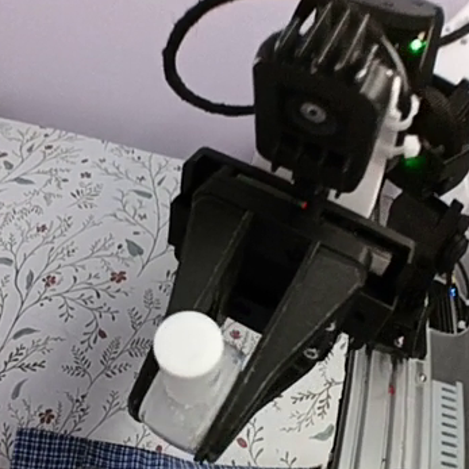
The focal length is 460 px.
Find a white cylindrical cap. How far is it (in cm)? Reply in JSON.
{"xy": [189, 341], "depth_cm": 10.3}
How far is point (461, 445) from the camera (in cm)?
37.5
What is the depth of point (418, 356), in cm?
45.0
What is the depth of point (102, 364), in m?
0.411
